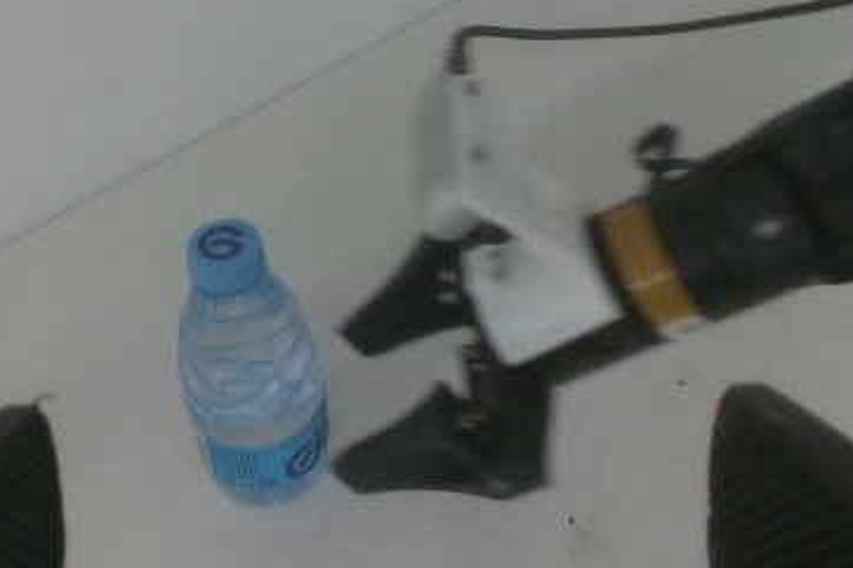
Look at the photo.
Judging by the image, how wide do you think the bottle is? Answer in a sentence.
It's about 64 millimeters across.
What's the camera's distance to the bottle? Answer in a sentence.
The depth is 461 millimeters.
